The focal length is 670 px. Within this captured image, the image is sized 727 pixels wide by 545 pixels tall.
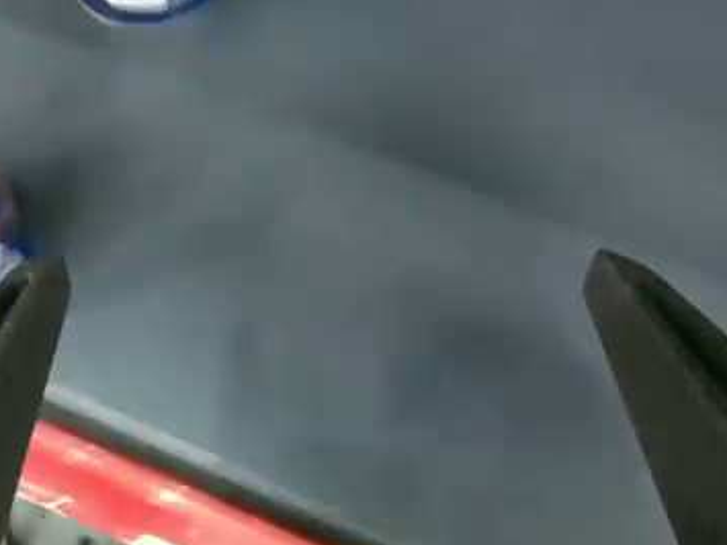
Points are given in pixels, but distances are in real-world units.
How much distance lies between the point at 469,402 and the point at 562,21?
0.18 meters

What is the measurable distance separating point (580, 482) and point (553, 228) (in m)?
0.09

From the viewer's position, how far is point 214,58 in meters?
0.27

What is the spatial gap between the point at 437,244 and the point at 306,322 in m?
0.06

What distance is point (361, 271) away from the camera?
244mm

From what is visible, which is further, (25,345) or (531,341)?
(531,341)

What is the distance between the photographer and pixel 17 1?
0.27m

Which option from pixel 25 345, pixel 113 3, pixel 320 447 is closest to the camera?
pixel 25 345

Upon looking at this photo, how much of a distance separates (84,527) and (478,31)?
24.8 centimetres

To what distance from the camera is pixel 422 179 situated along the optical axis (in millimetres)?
264

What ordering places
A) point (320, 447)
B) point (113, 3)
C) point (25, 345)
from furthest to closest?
1. point (113, 3)
2. point (320, 447)
3. point (25, 345)

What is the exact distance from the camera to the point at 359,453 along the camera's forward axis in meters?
0.21

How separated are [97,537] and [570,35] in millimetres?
273

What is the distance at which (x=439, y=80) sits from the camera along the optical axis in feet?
0.94

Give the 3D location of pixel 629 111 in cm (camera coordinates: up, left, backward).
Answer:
(6.5, -10.7, -29.4)

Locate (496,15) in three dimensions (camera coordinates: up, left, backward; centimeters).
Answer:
(11.0, -5.6, -30.6)

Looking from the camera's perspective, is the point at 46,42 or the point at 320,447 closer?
the point at 320,447

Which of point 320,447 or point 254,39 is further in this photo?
point 254,39

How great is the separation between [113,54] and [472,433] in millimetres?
201

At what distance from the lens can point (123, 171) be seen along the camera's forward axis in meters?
0.24

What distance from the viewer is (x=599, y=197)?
27.4 cm

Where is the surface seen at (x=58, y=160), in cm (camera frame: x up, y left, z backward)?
(4.2, 11.4, -24.3)

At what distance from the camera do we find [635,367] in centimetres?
11.3
